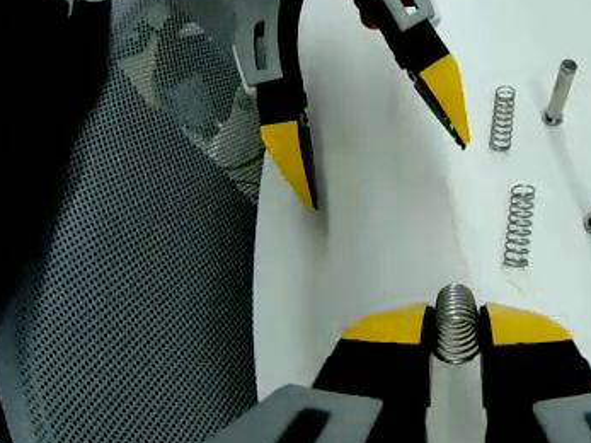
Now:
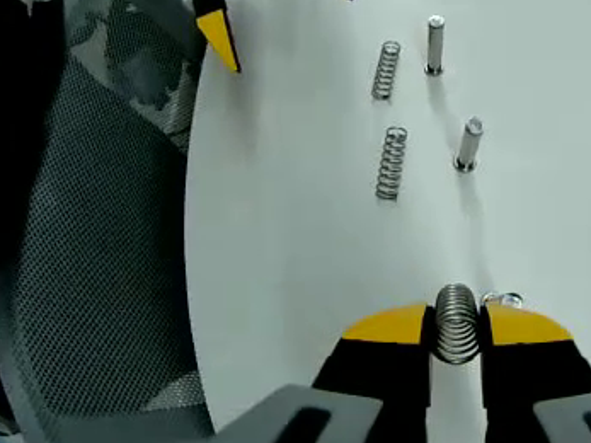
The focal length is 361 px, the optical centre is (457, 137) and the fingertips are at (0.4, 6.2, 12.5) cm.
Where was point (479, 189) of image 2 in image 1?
out of view
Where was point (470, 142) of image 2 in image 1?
out of view
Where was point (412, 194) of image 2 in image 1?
[542, 260]
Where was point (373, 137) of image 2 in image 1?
[495, 194]
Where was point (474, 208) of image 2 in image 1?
out of view
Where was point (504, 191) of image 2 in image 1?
out of view
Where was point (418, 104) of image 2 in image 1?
[540, 157]
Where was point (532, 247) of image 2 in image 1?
out of view
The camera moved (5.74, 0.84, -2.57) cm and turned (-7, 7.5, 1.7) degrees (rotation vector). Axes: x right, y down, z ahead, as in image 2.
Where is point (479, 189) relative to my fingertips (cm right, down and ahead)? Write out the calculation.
Same point in image 1: out of view, so can't triangulate
Depth ≈ 25.6 cm
Right of the camera = (x - centre x) * depth / focal length = (479 - 457) * 25.6 / 361 = 1.6 cm
Down from the camera = (y - centre y) * depth / focal length = (189 - 137) * 25.6 / 361 = 3.7 cm
From the fingertips = (right, down, depth) - fingertips = (1.6, 3.7, 25.6) - (0.4, 6.2, 12.5) = (1.2, -2.5, 13.1) cm
Would closing now pinch that exact spot? no
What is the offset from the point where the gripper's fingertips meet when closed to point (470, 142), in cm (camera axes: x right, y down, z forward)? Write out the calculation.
Same point in image 1: out of view, so can't triangulate
Depth ≈ 22.3 cm
Right of the camera = (x - centre x) * depth / focal length = (470 - 457) * 22.3 / 361 = 0.8 cm
Down from the camera = (y - centre y) * depth / focal length = (142 - 137) * 22.3 / 361 = 0.3 cm
From the fingertips = (right, down, depth) - fingertips = (0.8, 0.3, 22.3) - (0.4, 6.2, 12.5) = (0.4, -5.9, 9.8) cm
Would closing now pinch that exact spot? no
